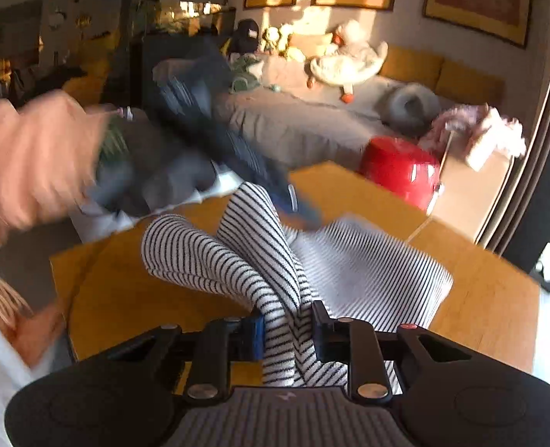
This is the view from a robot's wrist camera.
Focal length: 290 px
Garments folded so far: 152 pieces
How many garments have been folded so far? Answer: 152 pieces
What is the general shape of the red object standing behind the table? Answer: Roughly cylindrical
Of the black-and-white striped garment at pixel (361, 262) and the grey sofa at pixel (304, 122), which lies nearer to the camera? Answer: the black-and-white striped garment
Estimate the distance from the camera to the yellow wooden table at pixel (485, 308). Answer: 32.2 centimeters
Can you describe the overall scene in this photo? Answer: A gripper with black fingers is holding up a striped cloth over a wooden table, with more fabric lying behind it. A second dark gripper, blurred, reaches in from the left. In the background there is a sofa with plush toys on it and a red stool-like object.
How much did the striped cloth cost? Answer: Can't tell from the photo
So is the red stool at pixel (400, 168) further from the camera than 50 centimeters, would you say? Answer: yep
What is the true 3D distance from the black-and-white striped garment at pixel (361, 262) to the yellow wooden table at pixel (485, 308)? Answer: 21.5 centimeters
